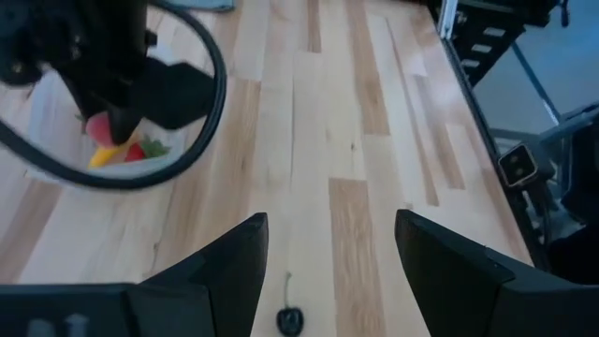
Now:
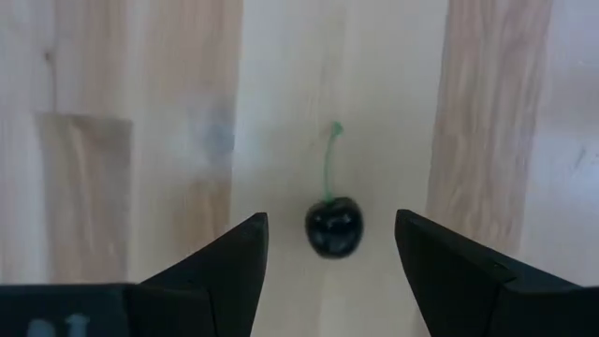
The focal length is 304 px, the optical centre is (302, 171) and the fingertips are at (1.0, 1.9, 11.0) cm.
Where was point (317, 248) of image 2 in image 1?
[282, 332]
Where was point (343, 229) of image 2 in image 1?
[294, 319]
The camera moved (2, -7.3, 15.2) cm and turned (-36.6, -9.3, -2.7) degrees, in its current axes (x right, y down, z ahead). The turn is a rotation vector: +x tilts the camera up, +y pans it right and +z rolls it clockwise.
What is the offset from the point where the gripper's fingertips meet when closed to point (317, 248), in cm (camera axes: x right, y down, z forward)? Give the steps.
Same point in image 1: (282, 332)
Lens distortion: small
Without the rotation = (282, 332) rotated by (36.6, 9.3, 2.7) degrees = (330, 124)
Shift in y = 124 - 248 = -124 px
Pixels from centre = 124 - 171 = -47 px
Depth = (focal length * move down - pixels from centre * move ahead) / shift = (304 * (-7.3) - (-47) * 15.2) / (-124) = (-2219.2 - (-714.4)) / (-124) = -1504.8 / (-124) = 12.1 cm
Right of the camera = (x - centre x) * depth / focal length = (317 - 302) * 12.1 / 304 = 0.6 cm
Down from the camera = (y - centre y) * depth / focal length = (248 - 171) * 12.1 / 304 = 3.1 cm
From the fingertips = (right, down, depth) - fingertips = (0.6, 3.1, 12.1) - (1.0, 1.9, 11.0) = (-0.4, 1.2, 1.1) cm
Between the fingers? maybe
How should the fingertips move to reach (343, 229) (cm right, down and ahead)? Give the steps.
Same point in image 1: (294, 319)
Lens distortion: small
Without the rotation = (294, 319) rotated by (36.6, 9.3, 2.7) degrees = (342, 115)
Shift in y = 115 - 229 = -114 px
Pixels from centre = 115 - 171 = -56 px
Depth = (focal length * move down - pixels from centre * move ahead) / shift = (304 * (-7.3) - (-56) * 15.2) / (-114) = (-2219.2 - (-851.2)) / (-114) = -1368 / (-114) = 12.0 cm
Right of the camera = (x - centre x) * depth / focal length = (343 - 302) * 12.0 / 304 = 1.6 cm
Down from the camera = (y - centre y) * depth / focal length = (229 - 171) * 12.0 / 304 = 2.3 cm
From the fingertips = (right, down, depth) - fingertips = (1.6, 2.3, 12.0) - (1.0, 1.9, 11.0) = (0.6, 0.4, 1.0) cm
Between the fingers? maybe
